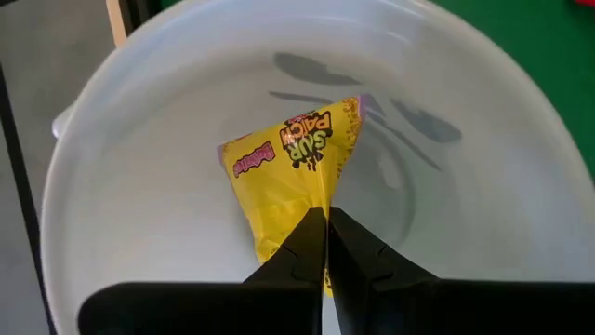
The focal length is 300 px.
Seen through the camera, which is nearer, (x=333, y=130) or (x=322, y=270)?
(x=322, y=270)

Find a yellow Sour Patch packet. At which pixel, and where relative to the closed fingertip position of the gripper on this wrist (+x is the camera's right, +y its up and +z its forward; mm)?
(293, 187), offset (-12, 13, -1)

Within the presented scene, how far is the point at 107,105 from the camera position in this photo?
9.1 cm

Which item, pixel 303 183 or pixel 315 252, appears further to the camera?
pixel 303 183

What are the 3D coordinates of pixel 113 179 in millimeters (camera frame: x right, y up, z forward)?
(-65, -3, 105)

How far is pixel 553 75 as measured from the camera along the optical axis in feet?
0.53

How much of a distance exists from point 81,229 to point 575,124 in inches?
9.19

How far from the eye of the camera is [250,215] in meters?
0.12

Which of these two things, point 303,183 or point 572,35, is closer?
point 303,183

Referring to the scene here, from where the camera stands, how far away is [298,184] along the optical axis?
108 millimetres

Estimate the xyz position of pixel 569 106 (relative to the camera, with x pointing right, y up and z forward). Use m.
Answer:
(0.145, 0.034, 0.160)

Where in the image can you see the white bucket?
(178, 140)

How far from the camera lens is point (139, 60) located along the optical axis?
86 millimetres

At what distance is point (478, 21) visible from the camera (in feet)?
0.55

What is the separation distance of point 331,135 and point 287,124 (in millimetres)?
16

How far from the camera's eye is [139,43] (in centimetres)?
8.2

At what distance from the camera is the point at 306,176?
106mm

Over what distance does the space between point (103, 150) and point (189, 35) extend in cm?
4.8
